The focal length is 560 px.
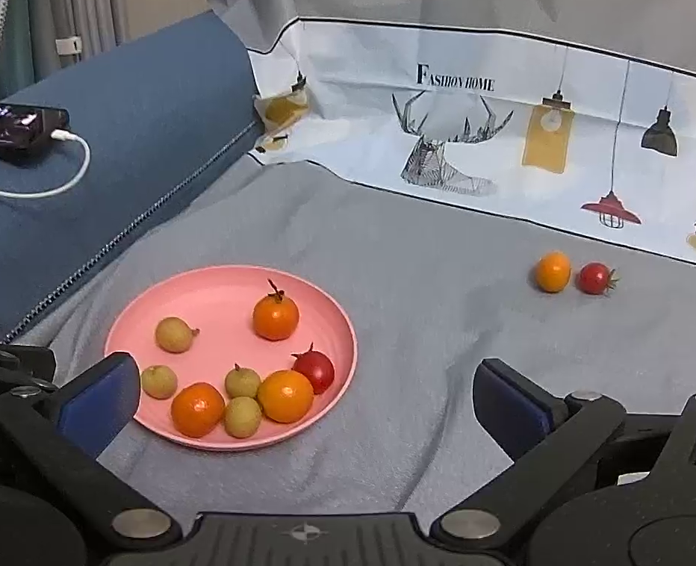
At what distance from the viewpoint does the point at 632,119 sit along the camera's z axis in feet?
2.245

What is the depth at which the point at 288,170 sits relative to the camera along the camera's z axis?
26.74 inches

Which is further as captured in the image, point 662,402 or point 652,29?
point 652,29

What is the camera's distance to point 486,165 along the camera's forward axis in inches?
27.95

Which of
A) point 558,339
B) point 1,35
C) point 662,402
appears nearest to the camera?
point 662,402

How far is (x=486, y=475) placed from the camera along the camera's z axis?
1.185ft

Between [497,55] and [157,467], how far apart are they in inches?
24.89

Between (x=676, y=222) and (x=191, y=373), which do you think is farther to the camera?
(x=676, y=222)

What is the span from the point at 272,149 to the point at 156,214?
0.728 ft

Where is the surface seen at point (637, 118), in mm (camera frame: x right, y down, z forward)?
(409, -219, 683)

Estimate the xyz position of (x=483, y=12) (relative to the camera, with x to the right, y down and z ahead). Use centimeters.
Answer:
(18.8, -35.8, 67.2)

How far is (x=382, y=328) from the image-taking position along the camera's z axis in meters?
0.489

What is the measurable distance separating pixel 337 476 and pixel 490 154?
506 mm

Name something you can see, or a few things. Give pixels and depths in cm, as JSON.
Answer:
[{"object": "orange fruit", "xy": [552, 271], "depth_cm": 52.1}, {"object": "pink plate", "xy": [201, 291], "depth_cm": 49.0}, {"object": "red tomato", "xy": [595, 277], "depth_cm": 51.9}]

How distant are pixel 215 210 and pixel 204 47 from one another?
239 millimetres

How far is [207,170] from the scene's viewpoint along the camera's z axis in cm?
65.2

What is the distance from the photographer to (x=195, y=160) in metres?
0.622

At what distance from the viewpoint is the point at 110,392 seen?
0.358 ft
